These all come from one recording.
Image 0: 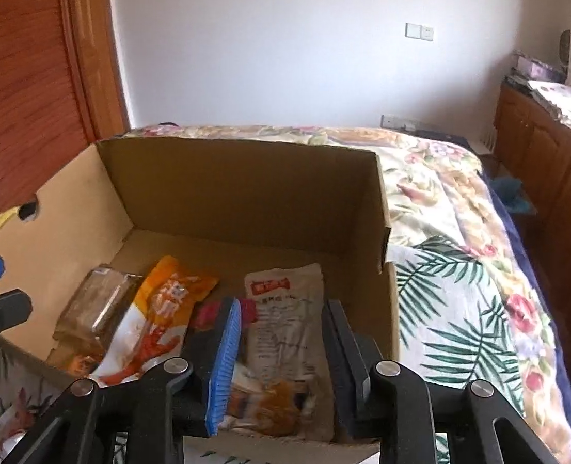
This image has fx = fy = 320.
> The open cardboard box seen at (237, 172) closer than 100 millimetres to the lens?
no
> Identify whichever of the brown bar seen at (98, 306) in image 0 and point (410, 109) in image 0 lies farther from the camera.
point (410, 109) in image 0
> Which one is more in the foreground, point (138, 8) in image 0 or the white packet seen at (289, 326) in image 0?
the white packet seen at (289, 326) in image 0
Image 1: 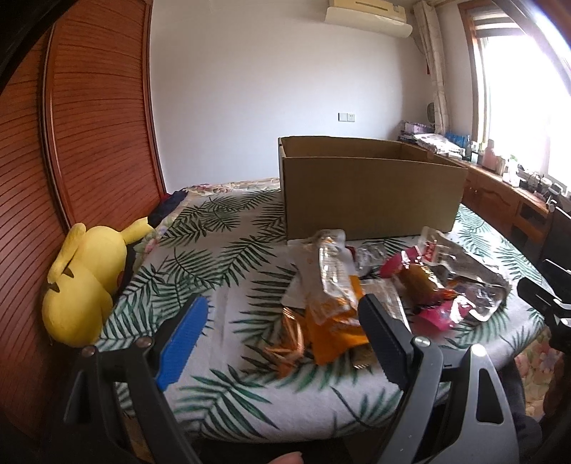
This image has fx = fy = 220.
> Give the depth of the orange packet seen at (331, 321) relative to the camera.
167 millimetres
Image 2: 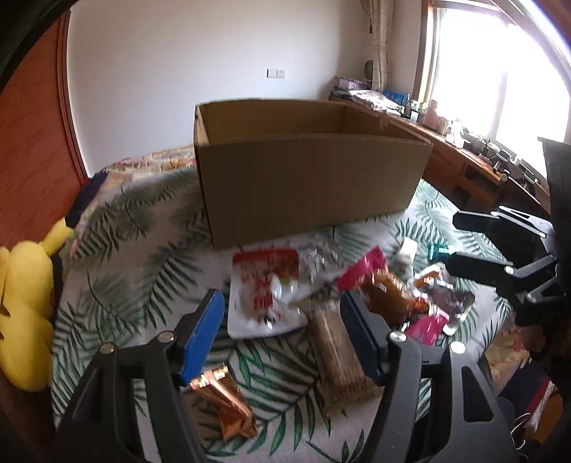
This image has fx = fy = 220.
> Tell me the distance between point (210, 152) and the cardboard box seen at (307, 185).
102 millimetres
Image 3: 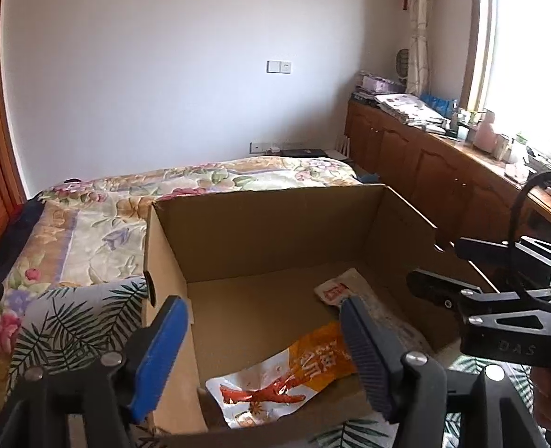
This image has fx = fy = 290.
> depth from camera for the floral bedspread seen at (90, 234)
787 millimetres
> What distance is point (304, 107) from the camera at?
2011 millimetres
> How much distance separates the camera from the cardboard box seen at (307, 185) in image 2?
216 millimetres
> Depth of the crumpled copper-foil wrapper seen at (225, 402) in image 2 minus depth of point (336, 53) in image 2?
-1482 millimetres
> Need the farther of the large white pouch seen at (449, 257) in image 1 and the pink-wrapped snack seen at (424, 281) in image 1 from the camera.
the large white pouch
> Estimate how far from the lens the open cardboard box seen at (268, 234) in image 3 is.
359 millimetres
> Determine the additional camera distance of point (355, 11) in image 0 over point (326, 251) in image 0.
1104 millimetres
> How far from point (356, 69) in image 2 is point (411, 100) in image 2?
802 millimetres
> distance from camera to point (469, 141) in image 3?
1401 millimetres
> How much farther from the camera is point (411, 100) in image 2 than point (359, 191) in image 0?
1087 millimetres
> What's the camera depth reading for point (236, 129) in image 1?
1885 millimetres
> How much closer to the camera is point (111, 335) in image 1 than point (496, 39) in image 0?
1166 millimetres
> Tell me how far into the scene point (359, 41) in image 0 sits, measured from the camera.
1557 millimetres
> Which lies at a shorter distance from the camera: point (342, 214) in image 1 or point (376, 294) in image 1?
point (376, 294) in image 1
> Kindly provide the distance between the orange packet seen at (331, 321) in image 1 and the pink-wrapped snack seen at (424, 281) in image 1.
108 millimetres
